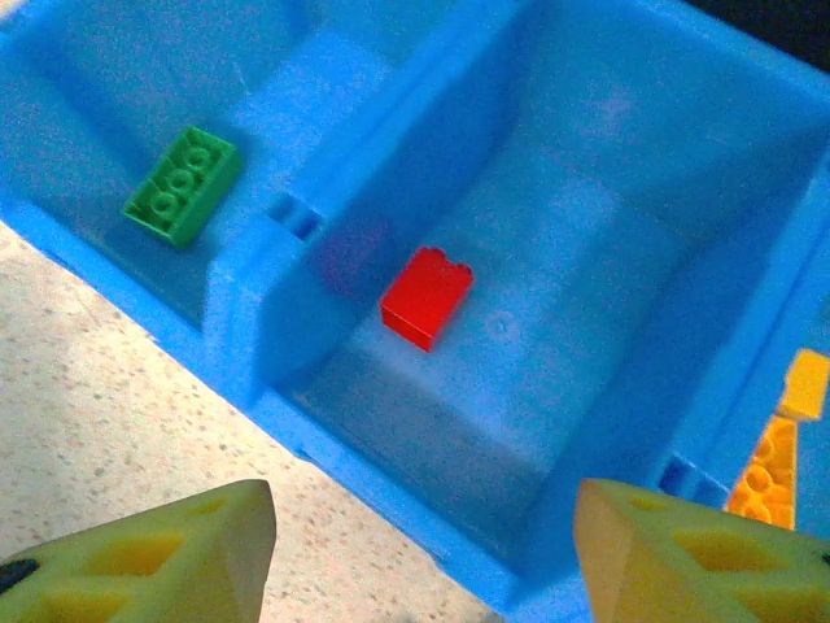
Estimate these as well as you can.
Would telling the robot to swing its gripper rightward in the camera frame send it toward it or away from it, with respect to the green brick at <174, 204>?
A. away from it
B. toward it
-> A
Suppose the green brick at <174, 204> stays put and the gripper edges right from the camera's view. Does the gap between them shrink?
A. yes
B. no
-> B
